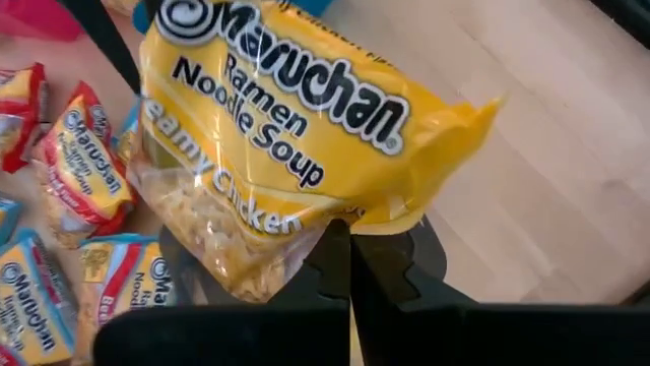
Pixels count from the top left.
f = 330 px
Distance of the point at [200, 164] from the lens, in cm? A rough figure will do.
Depth: 12 cm.
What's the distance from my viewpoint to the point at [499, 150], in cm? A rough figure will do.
Around 31 cm.
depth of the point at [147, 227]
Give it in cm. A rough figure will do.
Approximately 35 cm.
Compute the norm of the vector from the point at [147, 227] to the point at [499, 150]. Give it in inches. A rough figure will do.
Just about 14 in.
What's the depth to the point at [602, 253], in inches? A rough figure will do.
11 in from the camera.
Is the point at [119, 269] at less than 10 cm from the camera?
No.
